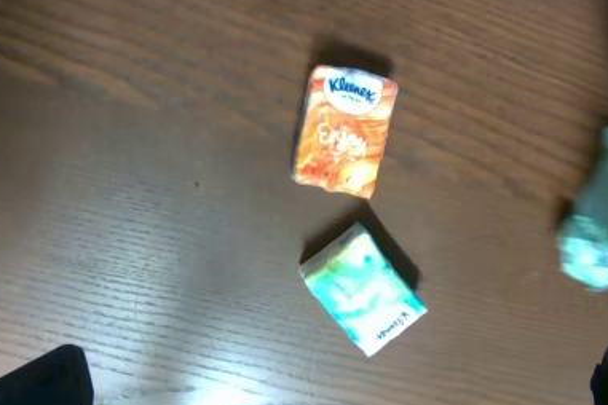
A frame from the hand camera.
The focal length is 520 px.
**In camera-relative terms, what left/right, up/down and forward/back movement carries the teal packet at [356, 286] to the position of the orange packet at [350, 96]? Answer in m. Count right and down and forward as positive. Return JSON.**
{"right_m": -0.005, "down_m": -0.117, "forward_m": -0.021}

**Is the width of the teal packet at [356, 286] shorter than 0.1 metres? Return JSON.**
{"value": true}

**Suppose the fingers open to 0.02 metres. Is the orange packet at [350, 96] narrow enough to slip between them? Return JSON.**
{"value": false}

